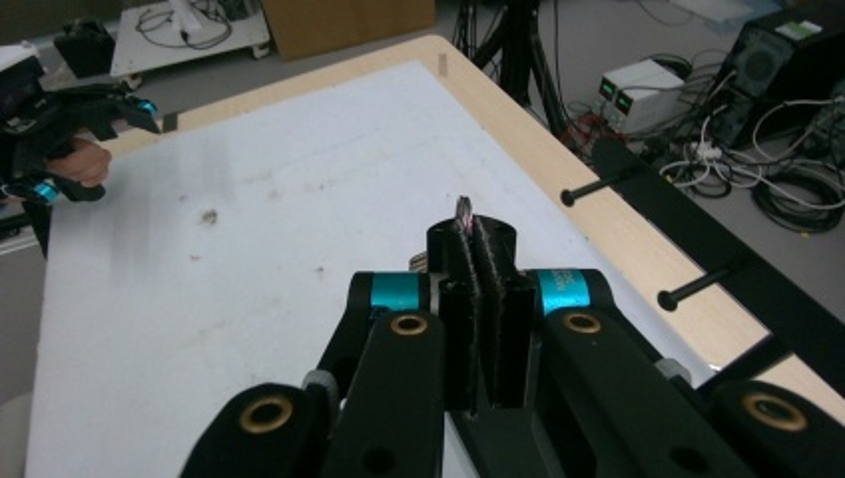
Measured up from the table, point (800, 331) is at 180 mm.
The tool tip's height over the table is 253 mm.
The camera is 346 mm above the table.
